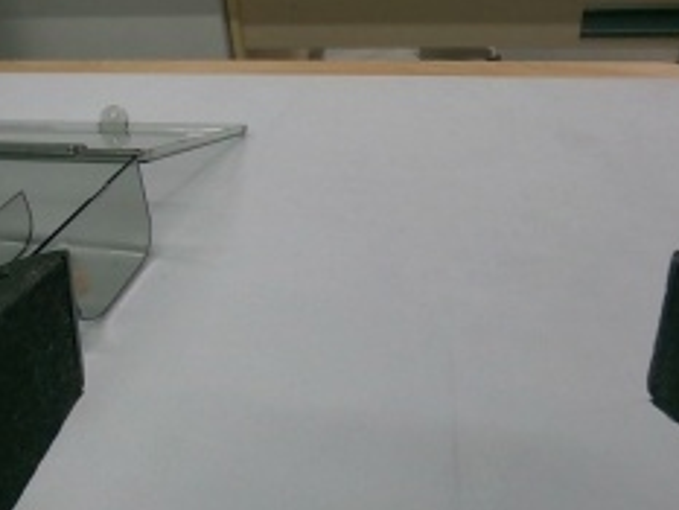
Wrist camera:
What distance separates point (100, 263) from the camera? Use centimeters. Use a full sentence.
The distance from the camera to point (100, 263) comes out to 23.0 centimeters.
Which has the larger distance to the camera, point (406, 153) or point (1, 24)? Use a full sentence.
Of point (406, 153) and point (1, 24), the camera is farther from point (1, 24).
what depth is the small rounded catch at (112, 118) at
Use centimeters. Use a full sentence.
The depth of the small rounded catch at (112, 118) is 37.8 centimeters.
Find the distance between point (319, 383) and the camera. Use centimeters. Tell me briefly.
The range from the camera to point (319, 383) is 20.4 centimeters.
How far is point (531, 403) from where the picture was taken? Use centimeters. Use a full sentence.
From where the picture was taken, point (531, 403) is about 19.3 centimeters away.
If you measured straight from point (531, 403) to the small rounded catch at (112, 118) with a ruler, what would you get? Use centimeters. Use a full sentence.
The 3D distance between point (531, 403) and the small rounded catch at (112, 118) comes to 29.9 centimeters.
Could you tell me how far apart point (505, 39) and point (435, 348) really are? Use centimeters. Tell me briefly.
The estimated distance from point (435, 348) to point (505, 39) is 126.1 centimeters.
Estimate depth: point (505, 39). Use centimeters. Tell me briefly.
Measured from the camera, point (505, 39) is 133.4 centimeters away.
